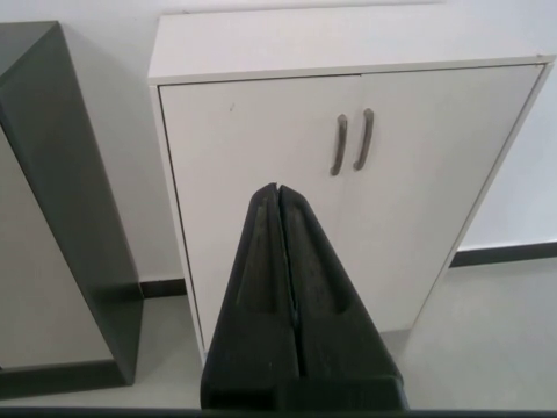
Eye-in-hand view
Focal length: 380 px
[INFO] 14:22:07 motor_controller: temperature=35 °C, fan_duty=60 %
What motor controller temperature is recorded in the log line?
35 °C
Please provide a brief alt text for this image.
A black gripper points towards a white two-door cabinet standing against a pale wall.
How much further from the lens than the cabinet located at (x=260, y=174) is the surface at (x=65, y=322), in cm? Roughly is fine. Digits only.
15
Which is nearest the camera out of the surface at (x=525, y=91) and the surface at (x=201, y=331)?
surface at (x=525, y=91)
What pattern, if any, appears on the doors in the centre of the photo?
None; they are essentially plain.
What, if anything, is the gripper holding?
The gripper is not holding anything.
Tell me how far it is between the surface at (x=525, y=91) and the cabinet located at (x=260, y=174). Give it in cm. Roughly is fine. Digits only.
36
